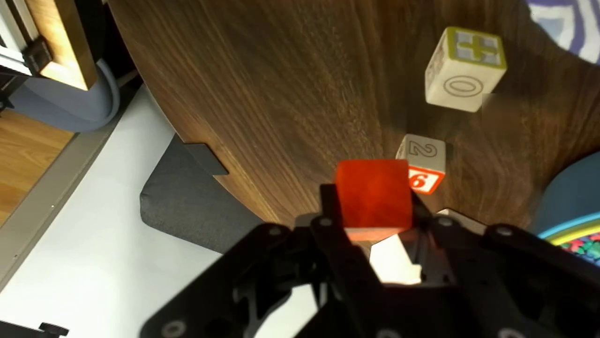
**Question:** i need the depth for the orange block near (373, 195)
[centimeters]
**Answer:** It's about 15.0 cm away.

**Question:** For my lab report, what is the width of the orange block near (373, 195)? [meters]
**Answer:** Somewhere near 0.031 m.

